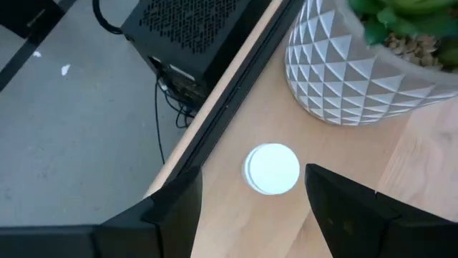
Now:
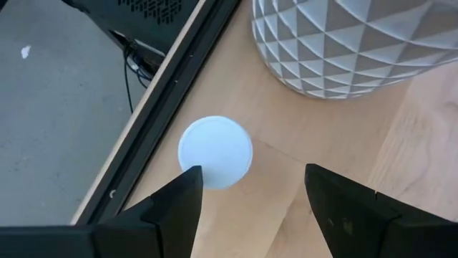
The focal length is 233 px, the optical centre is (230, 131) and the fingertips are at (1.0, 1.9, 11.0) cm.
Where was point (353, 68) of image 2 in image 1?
[362, 104]
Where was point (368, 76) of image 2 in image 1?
[373, 110]
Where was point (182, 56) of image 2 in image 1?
[233, 87]
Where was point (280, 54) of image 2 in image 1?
[308, 91]
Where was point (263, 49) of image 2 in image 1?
[295, 86]
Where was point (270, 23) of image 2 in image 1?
[303, 70]
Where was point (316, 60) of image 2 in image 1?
[336, 97]
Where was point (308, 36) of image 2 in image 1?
[331, 82]
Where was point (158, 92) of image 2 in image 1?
[213, 114]
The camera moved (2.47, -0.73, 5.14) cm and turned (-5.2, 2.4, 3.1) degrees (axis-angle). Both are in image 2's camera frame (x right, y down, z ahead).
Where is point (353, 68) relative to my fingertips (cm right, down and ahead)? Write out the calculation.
In image 1: (362, 104)
Lens distortion: small
Corrected for the turn = (362, 104) rotated by (5.2, -2.4, -3.1) degrees = (349, 76)
Parallax in y = 76 - 68 = 8 px, too small to triangulate
Depth by eye ≈ 12.0 cm
Right of the camera = (x - centre x) × depth / focal length = (353 - 230) × 12.0 / 233 = 6.3 cm
Down from the camera = (y - centre y) × depth / focal length = (68 - 131) × 12.0 / 233 = -3.2 cm
Offset = (right, down, depth) - fingertips = (6.3, -3.2, 12.0) - (1.0, 1.9, 11.0) = (5.3, -5.1, 1.0) cm
Is that point where the fingertips would close? no
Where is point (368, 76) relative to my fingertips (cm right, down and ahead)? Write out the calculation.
In image 1: (373, 110)
Lens distortion: small
Corrected for the turn = (373, 110) rotated by (5.2, -2.4, -3.1) degrees = (360, 82)
Parallax in x = 360 - 368 = -8 px, too small to triangulate
Depth by eye ≈ 12.6 cm
Right of the camera = (x - centre x) × depth / focal length = (368 - 230) × 12.6 / 233 = 7.5 cm
Down from the camera = (y - centre y) × depth / focal length = (76 - 131) × 12.6 / 233 = -3.0 cm
Offset = (right, down, depth) - fingertips = (7.5, -3.0, 12.6) - (1.0, 1.9, 11.0) = (6.5, -4.9, 1.6) cm
Is that point where the fingertips would close? no
